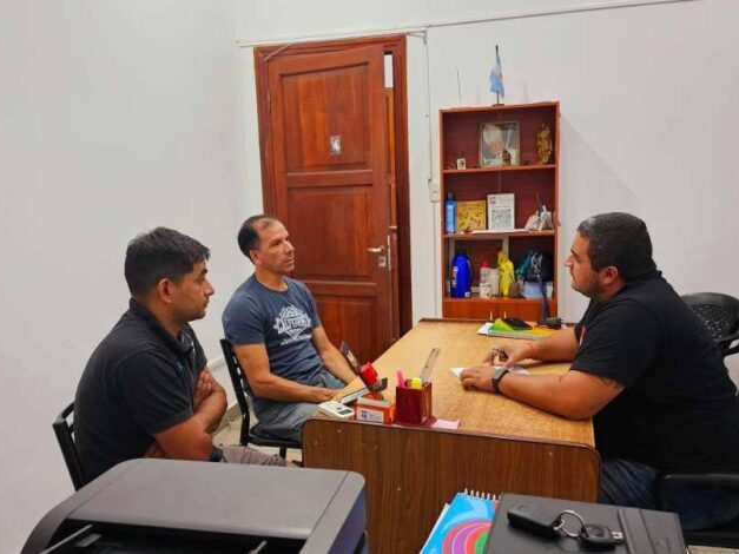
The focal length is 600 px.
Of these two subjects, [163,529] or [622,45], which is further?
[622,45]

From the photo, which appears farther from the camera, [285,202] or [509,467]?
[285,202]

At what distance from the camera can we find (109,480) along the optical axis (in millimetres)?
778

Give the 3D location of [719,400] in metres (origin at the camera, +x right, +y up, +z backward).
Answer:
(0.94, -0.33, -1.63)

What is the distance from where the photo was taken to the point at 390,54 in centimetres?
374

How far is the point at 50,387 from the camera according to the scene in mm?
2435

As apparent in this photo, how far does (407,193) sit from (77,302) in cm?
204

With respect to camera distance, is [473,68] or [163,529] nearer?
[163,529]

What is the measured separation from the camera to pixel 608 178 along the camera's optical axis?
3.54m

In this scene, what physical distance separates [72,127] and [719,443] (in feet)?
8.59

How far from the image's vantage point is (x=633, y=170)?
351cm

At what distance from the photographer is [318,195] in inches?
152

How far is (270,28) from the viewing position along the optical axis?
3.91 metres

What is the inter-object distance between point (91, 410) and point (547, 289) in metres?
2.69

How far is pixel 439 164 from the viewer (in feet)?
12.3

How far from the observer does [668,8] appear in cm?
334

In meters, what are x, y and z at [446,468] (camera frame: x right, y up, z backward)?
(0.19, -0.48, -1.52)

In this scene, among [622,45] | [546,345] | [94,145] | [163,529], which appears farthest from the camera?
[622,45]

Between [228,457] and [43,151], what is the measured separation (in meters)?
1.51

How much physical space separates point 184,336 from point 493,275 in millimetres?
2150

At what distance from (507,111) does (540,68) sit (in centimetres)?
31

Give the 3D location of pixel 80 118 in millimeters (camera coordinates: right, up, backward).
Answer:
(-1246, 684, -2611)

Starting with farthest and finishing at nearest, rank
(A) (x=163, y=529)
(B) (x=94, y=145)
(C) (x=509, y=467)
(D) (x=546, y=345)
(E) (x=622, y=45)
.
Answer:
(E) (x=622, y=45) → (B) (x=94, y=145) → (D) (x=546, y=345) → (C) (x=509, y=467) → (A) (x=163, y=529)
